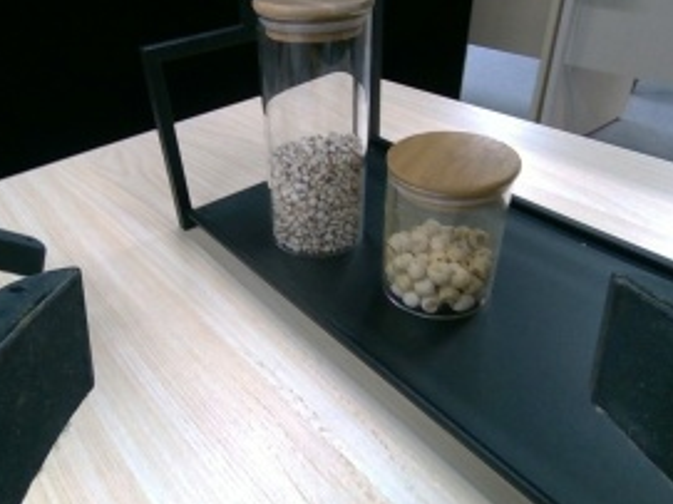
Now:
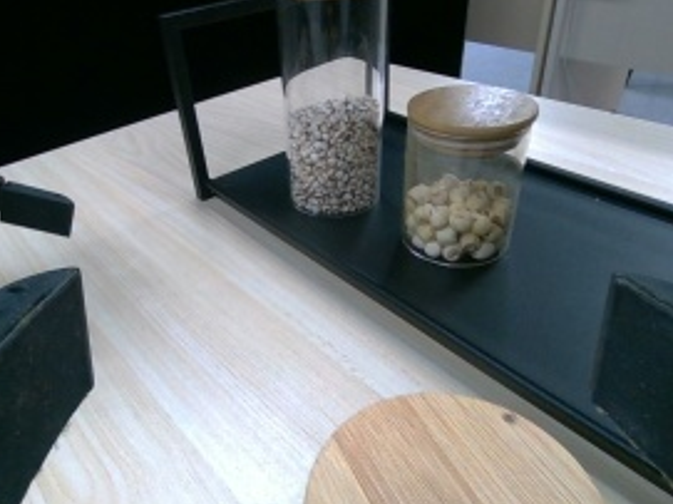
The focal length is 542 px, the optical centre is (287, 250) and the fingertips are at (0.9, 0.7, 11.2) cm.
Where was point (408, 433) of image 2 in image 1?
out of view
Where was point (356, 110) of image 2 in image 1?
[338, 152]
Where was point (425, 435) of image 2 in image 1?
out of view
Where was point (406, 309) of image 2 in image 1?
[378, 367]
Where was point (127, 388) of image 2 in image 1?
[93, 441]
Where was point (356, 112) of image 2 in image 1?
[338, 154]
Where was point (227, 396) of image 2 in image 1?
[192, 453]
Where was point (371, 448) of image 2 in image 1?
out of view
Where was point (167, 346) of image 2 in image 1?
[137, 395]
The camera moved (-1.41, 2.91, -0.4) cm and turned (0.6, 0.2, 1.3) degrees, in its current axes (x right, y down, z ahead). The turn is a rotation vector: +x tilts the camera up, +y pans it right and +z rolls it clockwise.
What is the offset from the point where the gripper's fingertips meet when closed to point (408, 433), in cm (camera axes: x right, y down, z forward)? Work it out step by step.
Match in image 1: out of view, so can't triangulate
Estimated depth ≈ 11.5 cm
Right of the camera = (x - centre x) · depth / focal length = (408 - 287) · 11.5 / 542 = 2.6 cm
Down from the camera = (y - centre y) · depth / focal length = (433 - 250) · 11.5 / 542 = 3.9 cm
Offset = (right, down, depth) - fingertips = (2.6, 3.9, 11.5) - (0.9, 0.7, 11.2) = (1.7, 3.2, 0.3) cm
If I closed now, would that point be between the fingertips? no
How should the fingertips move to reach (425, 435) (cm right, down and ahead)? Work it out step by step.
Match in image 1: out of view, so can't triangulate
Estimated depth ≈ 11.5 cm
Right of the camera = (x - centre x) · depth / focal length = (425 - 287) · 11.5 / 542 = 2.9 cm
Down from the camera = (y - centre y) · depth / focal length = (435 - 250) · 11.5 / 542 = 3.9 cm
Offset = (right, down, depth) - fingertips = (2.9, 3.9, 11.5) - (0.9, 0.7, 11.2) = (2.0, 3.2, 0.3) cm
If I closed now, would that point be between the fingertips? no
